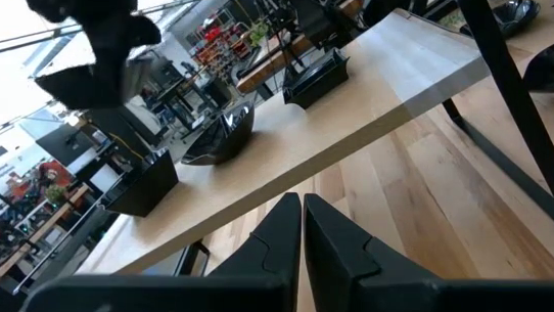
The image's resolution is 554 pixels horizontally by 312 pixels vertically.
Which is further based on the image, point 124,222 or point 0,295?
point 0,295

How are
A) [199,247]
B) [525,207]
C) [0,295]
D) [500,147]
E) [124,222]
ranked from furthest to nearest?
[0,295] → [199,247] → [124,222] → [500,147] → [525,207]

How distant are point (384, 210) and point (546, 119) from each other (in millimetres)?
176

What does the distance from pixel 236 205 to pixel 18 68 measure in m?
3.661

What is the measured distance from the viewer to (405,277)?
0.190 feet

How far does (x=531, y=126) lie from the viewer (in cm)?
18.5

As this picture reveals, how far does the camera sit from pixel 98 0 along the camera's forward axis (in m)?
0.324

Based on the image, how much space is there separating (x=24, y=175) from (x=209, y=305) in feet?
11.655

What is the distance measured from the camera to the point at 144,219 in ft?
1.137

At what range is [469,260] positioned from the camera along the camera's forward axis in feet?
0.851

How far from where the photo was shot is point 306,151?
0.226 m

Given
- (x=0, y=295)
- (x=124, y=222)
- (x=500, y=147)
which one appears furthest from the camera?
(x=0, y=295)

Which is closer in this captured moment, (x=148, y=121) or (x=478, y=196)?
(x=478, y=196)

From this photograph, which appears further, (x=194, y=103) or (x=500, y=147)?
(x=194, y=103)

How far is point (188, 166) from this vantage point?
41.0cm

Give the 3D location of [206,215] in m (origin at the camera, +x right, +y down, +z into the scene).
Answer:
(-0.053, 0.045, 0.251)

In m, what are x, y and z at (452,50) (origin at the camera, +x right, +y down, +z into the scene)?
(0.110, -0.066, 0.205)

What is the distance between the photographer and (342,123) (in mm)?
223

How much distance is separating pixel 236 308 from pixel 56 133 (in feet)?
12.041

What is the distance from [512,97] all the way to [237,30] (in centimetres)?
310.8

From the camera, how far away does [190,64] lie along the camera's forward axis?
3202mm

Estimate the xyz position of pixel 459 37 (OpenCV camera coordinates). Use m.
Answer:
(0.117, -0.076, 0.211)

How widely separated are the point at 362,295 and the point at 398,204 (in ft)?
1.060
